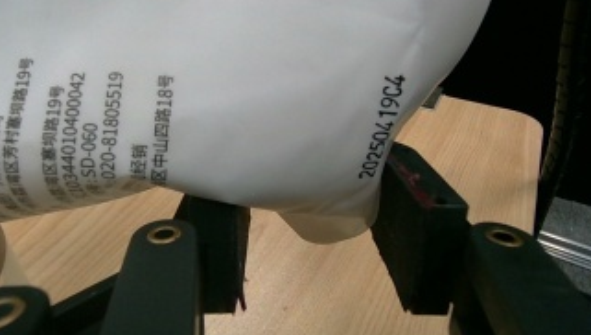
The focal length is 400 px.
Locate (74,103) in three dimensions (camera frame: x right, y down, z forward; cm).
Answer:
(-3.3, -1.0, 5.8)

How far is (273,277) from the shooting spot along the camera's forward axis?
0.20 metres

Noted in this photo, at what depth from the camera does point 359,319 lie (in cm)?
18.6

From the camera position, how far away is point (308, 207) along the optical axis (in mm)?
80

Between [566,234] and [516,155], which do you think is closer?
[516,155]

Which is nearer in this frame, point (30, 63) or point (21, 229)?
point (30, 63)

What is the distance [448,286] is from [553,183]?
230mm

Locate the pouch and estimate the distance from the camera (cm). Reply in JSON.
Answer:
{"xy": [203, 67], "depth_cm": 6.1}

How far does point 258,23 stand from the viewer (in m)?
0.06

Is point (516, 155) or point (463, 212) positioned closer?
point (463, 212)

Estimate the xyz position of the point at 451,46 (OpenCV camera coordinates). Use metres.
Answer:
(0.028, -0.022, 0.073)

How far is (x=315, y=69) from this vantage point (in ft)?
0.22

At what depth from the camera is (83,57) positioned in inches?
2.28

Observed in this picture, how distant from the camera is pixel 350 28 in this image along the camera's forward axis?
0.07 meters

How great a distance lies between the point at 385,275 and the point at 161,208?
0.444 ft

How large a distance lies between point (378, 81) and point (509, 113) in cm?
32.5

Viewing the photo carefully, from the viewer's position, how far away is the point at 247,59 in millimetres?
63
